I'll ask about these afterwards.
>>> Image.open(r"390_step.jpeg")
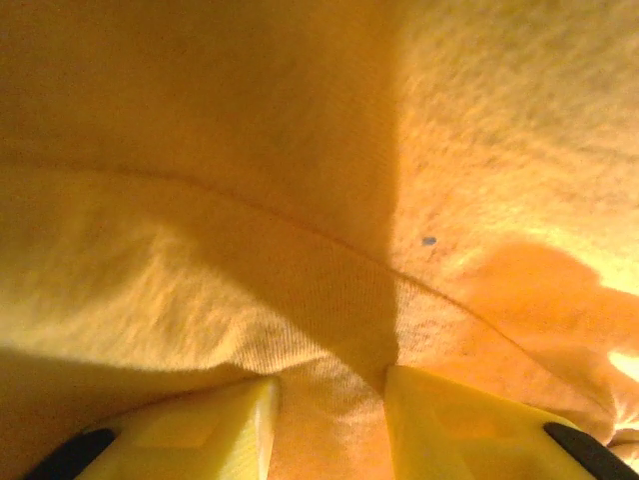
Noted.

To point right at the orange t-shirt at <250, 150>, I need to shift 1 centimeter left and 6 centimeters up.
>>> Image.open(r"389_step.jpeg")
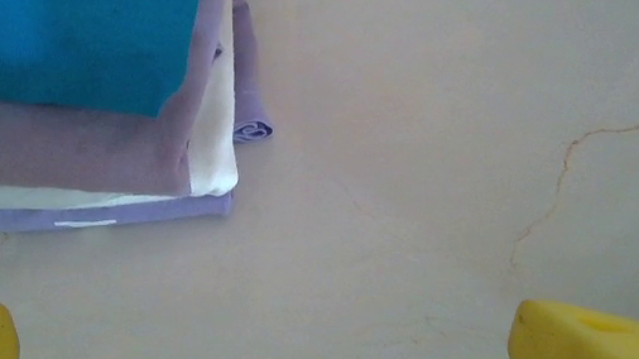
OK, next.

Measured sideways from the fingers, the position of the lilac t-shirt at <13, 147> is 7 centimeters left.
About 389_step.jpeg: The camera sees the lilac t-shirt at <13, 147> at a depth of 14 centimeters.
